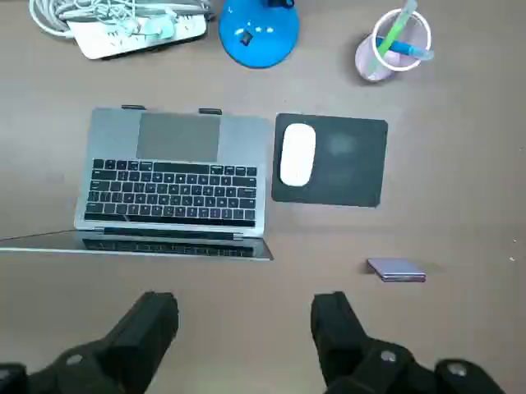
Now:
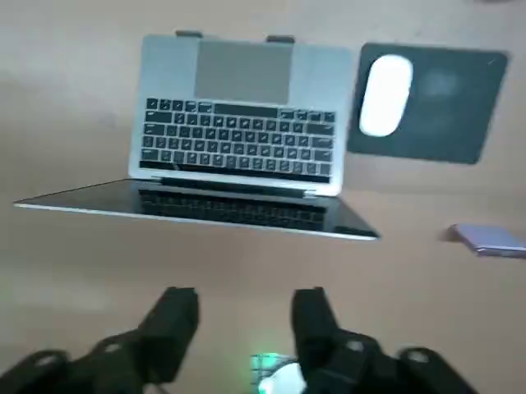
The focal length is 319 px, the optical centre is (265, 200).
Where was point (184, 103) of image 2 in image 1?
[127, 162]
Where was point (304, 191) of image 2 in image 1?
[233, 234]
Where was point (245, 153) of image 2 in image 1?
[181, 204]
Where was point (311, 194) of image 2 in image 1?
[240, 236]
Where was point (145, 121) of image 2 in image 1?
[92, 179]
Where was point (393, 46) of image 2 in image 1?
[300, 116]
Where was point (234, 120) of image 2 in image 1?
[171, 176]
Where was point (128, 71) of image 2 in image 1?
[78, 136]
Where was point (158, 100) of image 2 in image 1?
[104, 161]
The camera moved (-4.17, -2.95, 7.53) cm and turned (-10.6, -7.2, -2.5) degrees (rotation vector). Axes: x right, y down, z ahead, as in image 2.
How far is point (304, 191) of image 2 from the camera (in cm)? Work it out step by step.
Same point in image 1: (233, 234)
Lens distortion: small
Corrected for the turn = (233, 234) rotated by (10.6, 7.2, 2.5) degrees = (273, 174)
Disparity in x = 273 - 304 = -31 px
Pixels from centre = 273 - 265 = 8 px
Depth = (focal length * move right - pixels from centre * move ahead) / disparity = (319 * (-4.17) - 8 * 7.53) / (-31) = (-1330.23 - 60.24) / (-31) = -1390.47 / (-31) = 44.9 cm
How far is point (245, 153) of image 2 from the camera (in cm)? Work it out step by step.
Same point in image 1: (181, 204)
Lens distortion: small
Corrected for the turn = (181, 204) rotated by (10.6, 7.2, 2.5) degrees = (223, 142)
Disparity in x = 223 - 245 = -22 px
Pixels from centre = 223 - 265 = -42 px
Depth = (focal length * move right - pixels from centre * move ahead) / disparity = (319 * (-4.17) - (-42) * 7.53) / (-22) = (-1330.23 - (-316.26)) / (-22) = -1013.97 / (-22) = 46.1 cm
